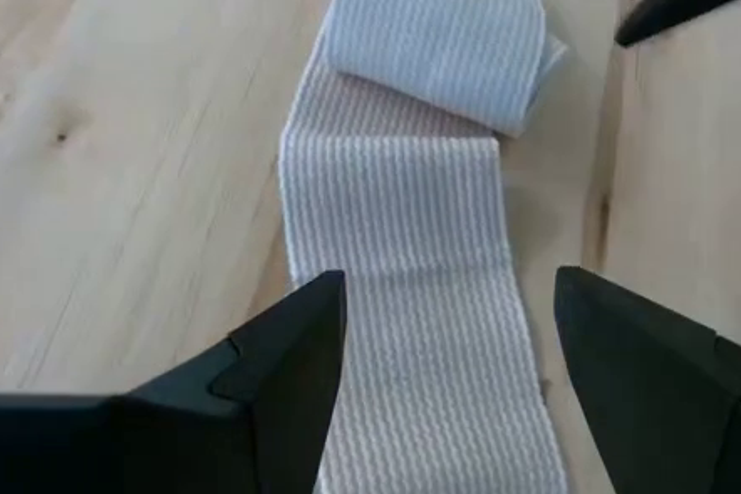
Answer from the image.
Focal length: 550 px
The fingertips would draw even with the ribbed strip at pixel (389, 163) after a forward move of 9 cm.
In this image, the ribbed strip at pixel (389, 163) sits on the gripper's left.
